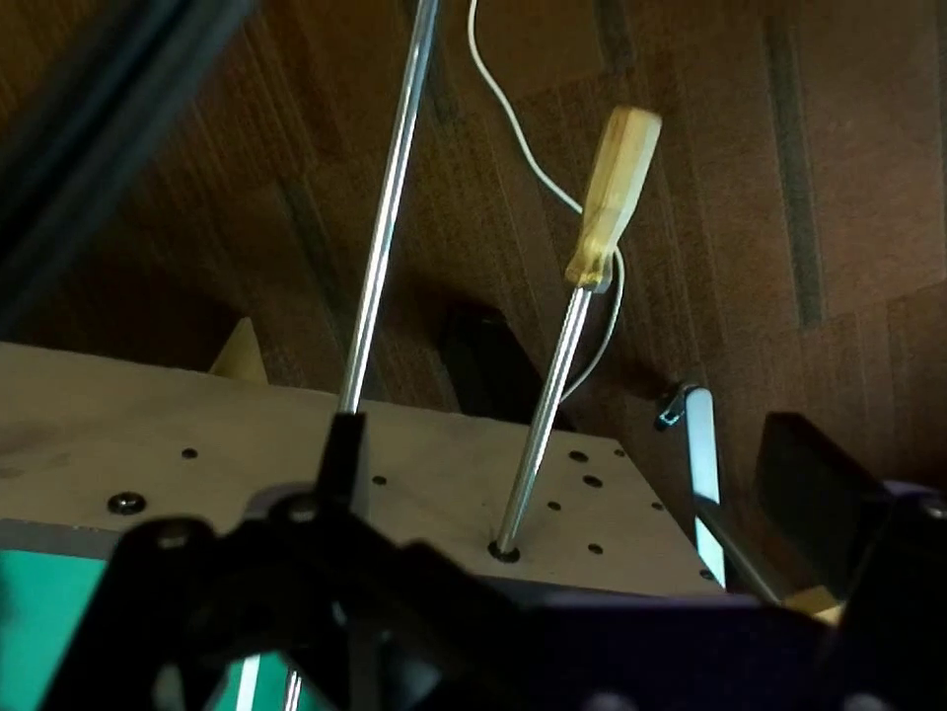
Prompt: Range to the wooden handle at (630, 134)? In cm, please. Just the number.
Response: 47.1

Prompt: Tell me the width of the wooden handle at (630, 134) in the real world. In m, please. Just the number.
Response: 0.033

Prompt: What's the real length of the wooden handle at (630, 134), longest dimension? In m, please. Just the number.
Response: 0.120

